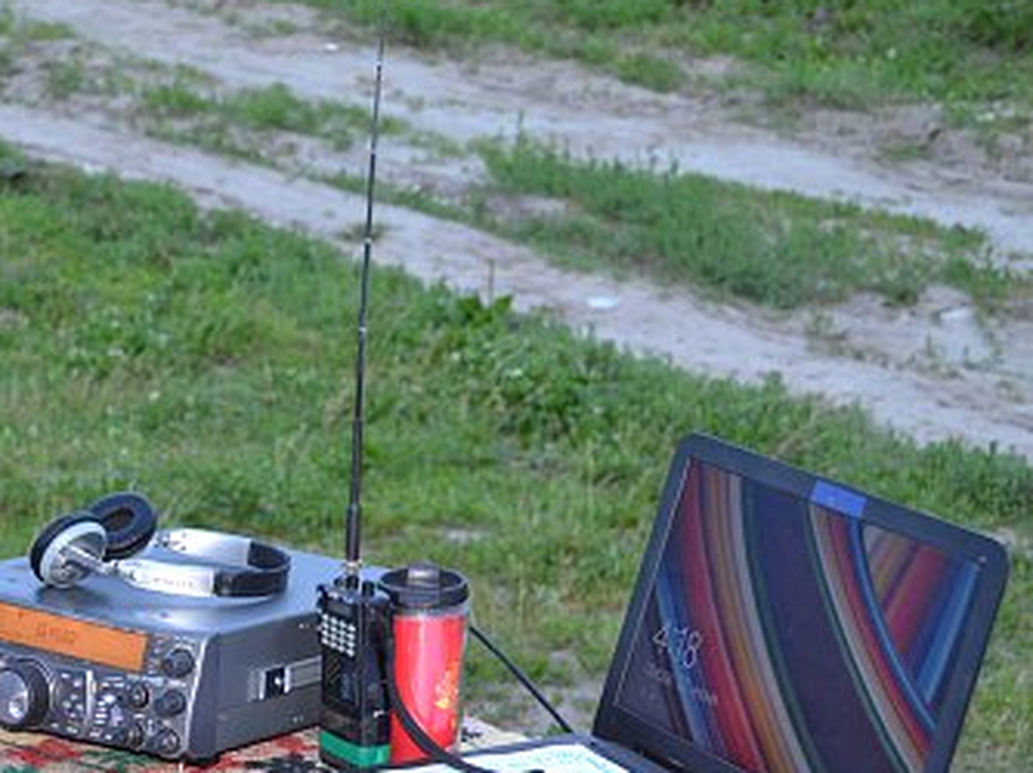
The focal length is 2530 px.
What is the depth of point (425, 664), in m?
3.543
